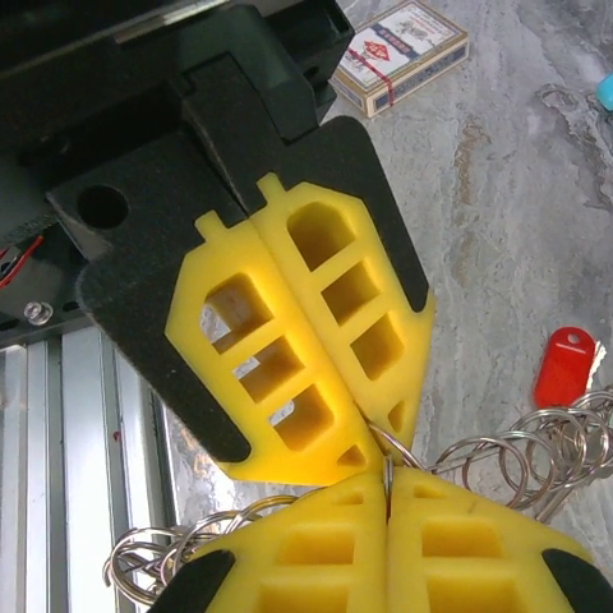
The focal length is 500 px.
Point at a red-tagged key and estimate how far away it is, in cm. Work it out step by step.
Pixel: (572, 348)
Endpoints: (542, 364), (588, 375)
Size in the image = √((588 - 542)² + (375 - 364)²) = 47 px
True size ≈ 2.2 cm
Depth = focal length · true size / size in the image = 500 · 2.2 / 47 = 23.4 cm
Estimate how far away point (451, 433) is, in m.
0.23
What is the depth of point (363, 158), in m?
0.09
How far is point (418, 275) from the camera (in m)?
0.10
